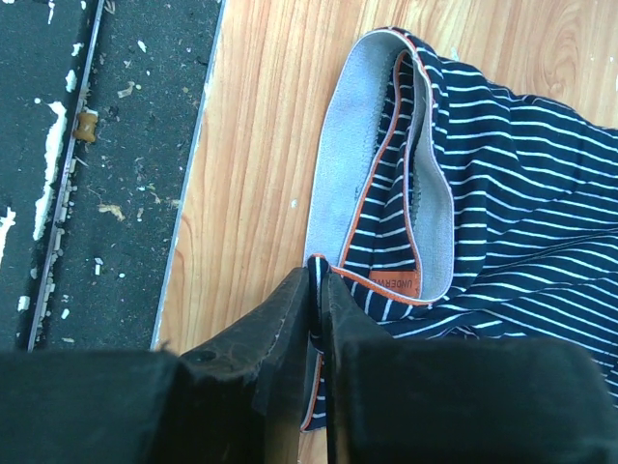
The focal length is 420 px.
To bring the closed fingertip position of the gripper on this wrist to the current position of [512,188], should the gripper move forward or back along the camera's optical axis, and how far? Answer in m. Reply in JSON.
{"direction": "forward", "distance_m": 0.030}

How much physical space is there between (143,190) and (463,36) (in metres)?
0.152

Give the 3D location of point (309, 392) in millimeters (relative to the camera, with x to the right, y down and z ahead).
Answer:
(0, 61, 157)

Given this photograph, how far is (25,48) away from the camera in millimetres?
127

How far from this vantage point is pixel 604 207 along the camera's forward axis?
207mm

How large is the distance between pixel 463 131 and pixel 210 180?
104 mm

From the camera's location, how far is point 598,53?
21.2 centimetres

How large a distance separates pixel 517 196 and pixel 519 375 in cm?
17.3

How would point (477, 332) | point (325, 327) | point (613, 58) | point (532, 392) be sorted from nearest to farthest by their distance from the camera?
point (532, 392), point (325, 327), point (477, 332), point (613, 58)

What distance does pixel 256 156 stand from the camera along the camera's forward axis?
0.154 meters

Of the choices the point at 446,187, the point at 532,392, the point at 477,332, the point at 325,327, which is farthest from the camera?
the point at 477,332

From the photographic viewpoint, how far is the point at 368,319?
0.317 feet

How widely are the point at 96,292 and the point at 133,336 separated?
2.2cm

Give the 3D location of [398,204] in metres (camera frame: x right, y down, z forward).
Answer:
(0.034, -0.011, 0.157)

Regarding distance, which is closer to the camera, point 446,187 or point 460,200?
point 446,187

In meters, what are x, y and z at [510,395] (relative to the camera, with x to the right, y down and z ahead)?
(0.015, 0.012, 0.030)

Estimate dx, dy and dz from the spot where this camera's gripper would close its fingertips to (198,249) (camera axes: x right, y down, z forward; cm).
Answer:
(-4.2, -1.1, 0.0)

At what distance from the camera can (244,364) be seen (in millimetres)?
70

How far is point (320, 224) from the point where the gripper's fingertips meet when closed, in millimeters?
24

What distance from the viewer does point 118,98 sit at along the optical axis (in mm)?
153

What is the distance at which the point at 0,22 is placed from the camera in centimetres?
12.4

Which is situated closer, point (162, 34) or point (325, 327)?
point (325, 327)

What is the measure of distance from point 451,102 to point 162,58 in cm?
11.4

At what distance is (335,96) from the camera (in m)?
0.160

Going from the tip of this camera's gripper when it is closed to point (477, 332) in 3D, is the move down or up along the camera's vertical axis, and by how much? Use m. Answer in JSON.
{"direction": "down", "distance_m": 0.029}

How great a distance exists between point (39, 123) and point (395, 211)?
0.121 meters

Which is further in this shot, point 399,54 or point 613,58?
point 613,58
